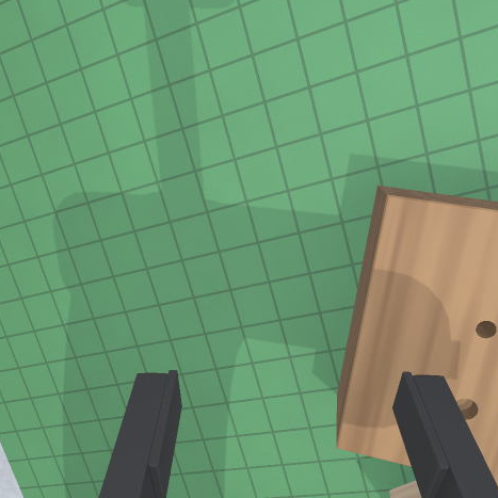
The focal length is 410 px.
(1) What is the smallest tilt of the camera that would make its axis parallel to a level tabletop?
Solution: 72 deg
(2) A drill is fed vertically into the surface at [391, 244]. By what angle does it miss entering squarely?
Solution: 0 deg
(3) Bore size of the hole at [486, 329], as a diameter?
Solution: 6 millimeters
